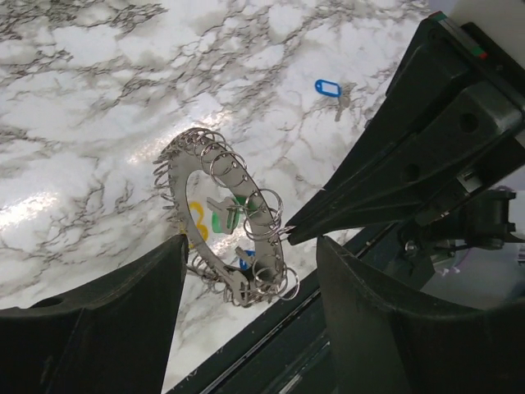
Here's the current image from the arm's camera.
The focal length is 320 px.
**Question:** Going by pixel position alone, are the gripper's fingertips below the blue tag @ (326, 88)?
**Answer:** Yes.

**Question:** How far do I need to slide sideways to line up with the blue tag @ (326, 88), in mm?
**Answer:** Close to 102mm right.

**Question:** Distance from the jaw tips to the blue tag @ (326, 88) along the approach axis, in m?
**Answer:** 0.364m forward.

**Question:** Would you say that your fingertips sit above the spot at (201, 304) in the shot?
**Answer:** Yes.

